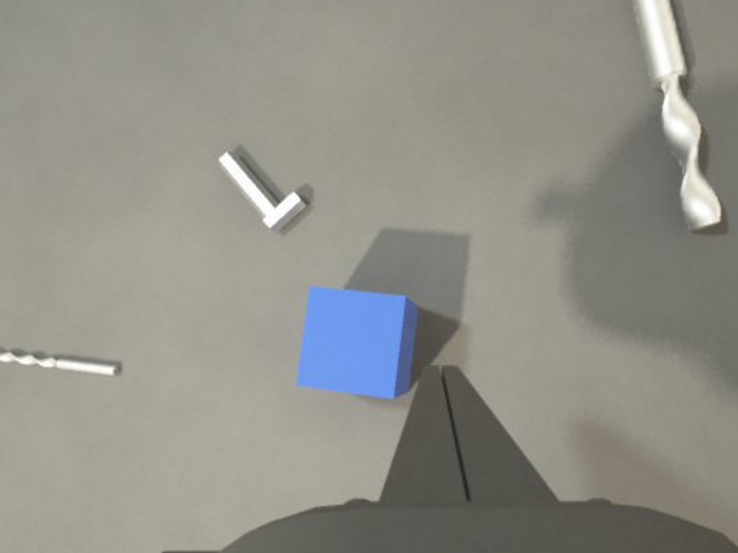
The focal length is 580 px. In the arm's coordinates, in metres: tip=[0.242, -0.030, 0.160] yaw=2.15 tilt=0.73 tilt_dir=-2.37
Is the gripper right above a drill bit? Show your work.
Drill bit: pixel (669, 78)
Where the gripper would land if lowered straight down: (455, 367)
Gap right in the picture ≈ 0.076 m
Gap up in the picture ≈ 0.101 m
Picture right, in the arm's axes = (cos(yaw), sin(yaw)) = (cos(2.15), sin(2.15)) = (-0.547, 0.837)
Picture up, in the arm's axes = (-sin(yaw), cos(yaw)) = (-0.837, -0.547)
Move = gap right × picture right + gap up × picture up = 0.076 × (-0.547, 0.837) + 0.101 × (-0.837, -0.547) = (-0.126, 0.008) m
New position = tip + move = (0.242, -0.030) + (-0.126, 0.008) = (0.116, -0.022) m
Distance to move = √((-0.126)² + 0.008²) = 0.126 m
Lined up (within 0.02 m)? 0.126 ≥ 0.02, so no
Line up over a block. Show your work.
Block: pixel (357, 341)
Where the gripper would land if lowered straight down: (455, 367)
Gap right in the picture ≈ -0.030 m
Gap up in the picture ≈ 0.009 m
Picture right, in the arm's axes = (cos(yaw), sin(yaw)) = (cos(2.15), sin(2.15)) = (-0.547, 0.837)
Picture up, in the arm's axes = (-sin(yaw), cos(yaw)) = (-0.837, -0.547)
Move = gap right × picture right + gap up × picture up = -0.030 × (-0.547, 0.837) + 0.009 × (-0.837, -0.547) = (0.009, -0.030) m
New position = tip + move = (0.242, -0.030) + (0.009, -0.030) = (0.251, -0.060) m
Distance to move = √(0.009² + (-0.030)²) = 0.031 m
Already lined up (within 0.02 m)? 0.031 ≥ 0.02, so no
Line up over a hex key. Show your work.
Hex key: pixel (260, 195)
Where the gripper would land if lowered straight down: (455, 367)
Gap right in the picture ≈ -0.076 m
Gap up in the picture ≈ 0.068 m
Picture right, in the arm's axes = (cos(yaw), sin(yaw)) = (cos(2.15), sin(2.15)) = (-0.547, 0.837)
Picture up, in the arm's axes = (-sin(yaw), cos(yaw)) = (-0.837, -0.547)
Move = gap right × picture right + gap up × picture up = -0.076 × (-0.547, 0.837) + 0.068 × (-0.837, -0.547) = (-0.015, -0.101) m
New position = tip + move = (0.242, -0.030) + (-0.015, -0.101) = (0.227, -0.131) m
Distance to move = √((-0.015)² + (-0.101)²) = 0.102 m
Already lined up (within 0.02 m)? 0.102 ≥ 0.02, so no
